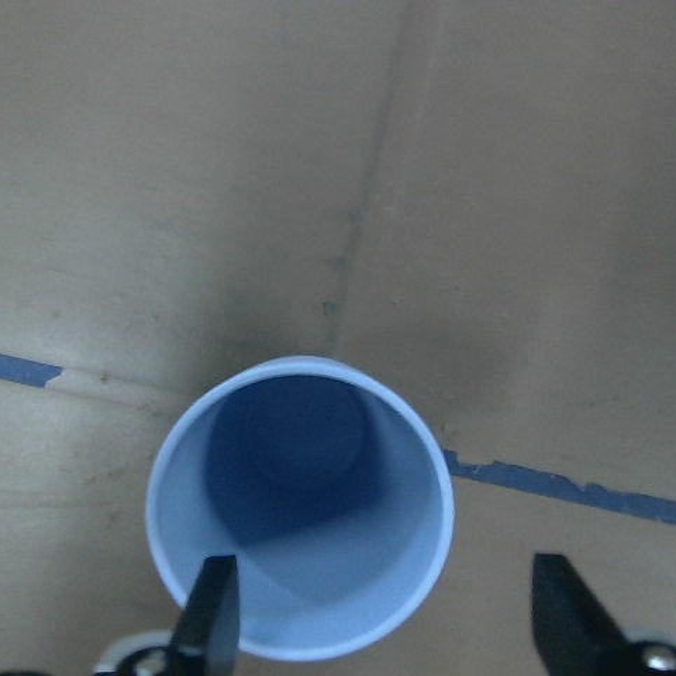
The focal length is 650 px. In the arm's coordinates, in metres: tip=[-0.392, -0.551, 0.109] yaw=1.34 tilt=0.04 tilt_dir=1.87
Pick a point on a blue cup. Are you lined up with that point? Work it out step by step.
Blue cup: at (300, 471)
Where the gripper would land: (364, 466)
Gap right in the image ~ -0.025 m
Gap up in the image ~ -0.006 m
Image right, in the arm's axes = (cos(yaw), sin(yaw)) = (cos(1.34), sin(1.34)) = (0.229, 0.973)
Image up, in the arm's axes = (-sin(yaw), cos(yaw)) = (-0.973, 0.229)
Move = gap right * image right + gap up * image up = -0.025 * (0.229, 0.973) + (-0.006) * (-0.973, 0.229) = (0.000, -0.026) m
Target = tip + move = (-0.392, -0.551) + (0.000, -0.026) = (-0.392, -0.577) m
Distance to move = sqrt(0.000**2 + (-0.026)**2) = 0.026 m
Lined up (within 0.02 m)? 0.026 >= 0.02, so no
